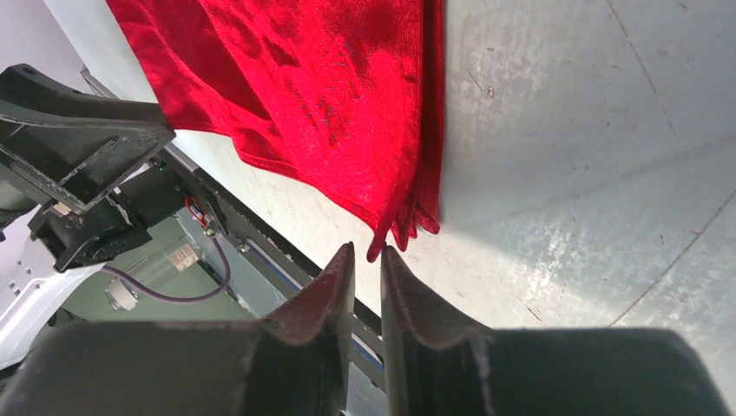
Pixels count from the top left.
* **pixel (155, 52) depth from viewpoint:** 9.2 in
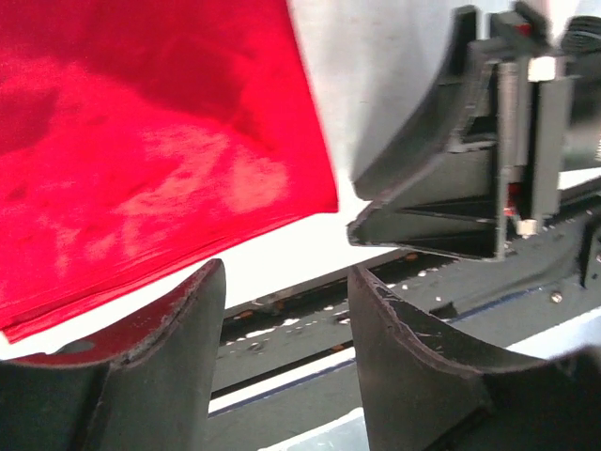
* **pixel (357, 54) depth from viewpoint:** 9.5 in
